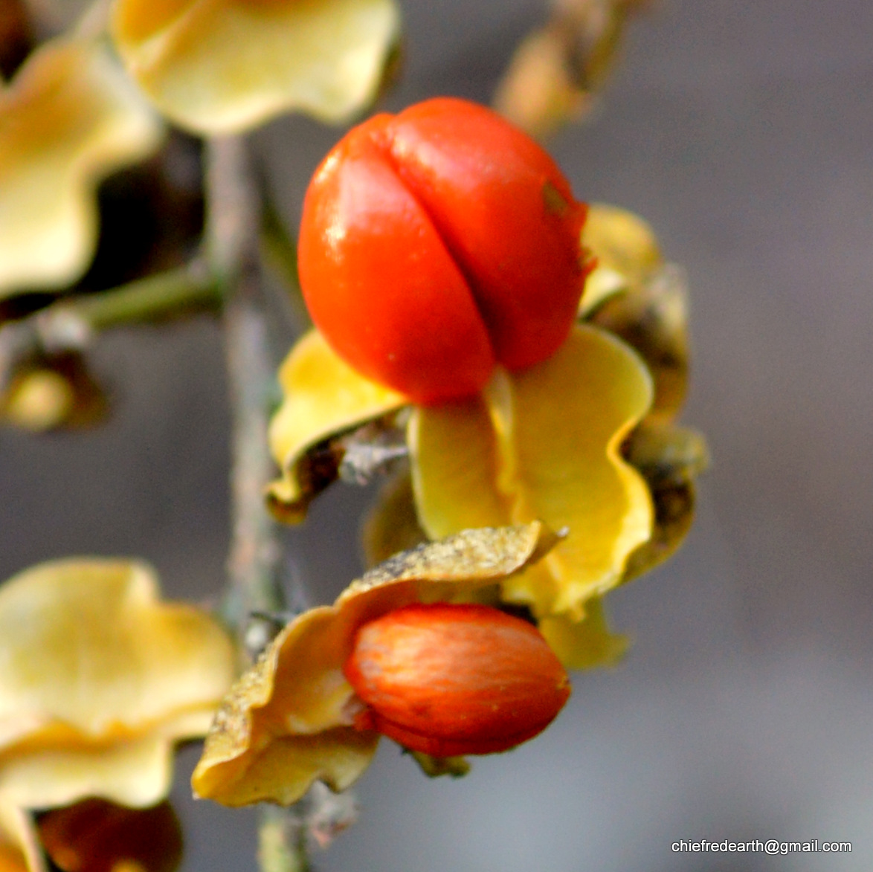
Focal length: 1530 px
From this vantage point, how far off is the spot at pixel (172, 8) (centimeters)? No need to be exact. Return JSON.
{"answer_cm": 5}
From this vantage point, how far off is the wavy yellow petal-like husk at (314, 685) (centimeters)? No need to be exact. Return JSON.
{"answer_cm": 4}
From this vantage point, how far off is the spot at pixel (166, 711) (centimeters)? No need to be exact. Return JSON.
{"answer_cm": 5}
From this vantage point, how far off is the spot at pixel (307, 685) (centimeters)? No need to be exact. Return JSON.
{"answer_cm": 4}
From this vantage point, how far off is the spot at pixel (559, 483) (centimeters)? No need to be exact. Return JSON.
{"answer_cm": 4}
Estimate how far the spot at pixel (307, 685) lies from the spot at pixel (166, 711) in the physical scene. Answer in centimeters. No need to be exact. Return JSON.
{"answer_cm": 1}
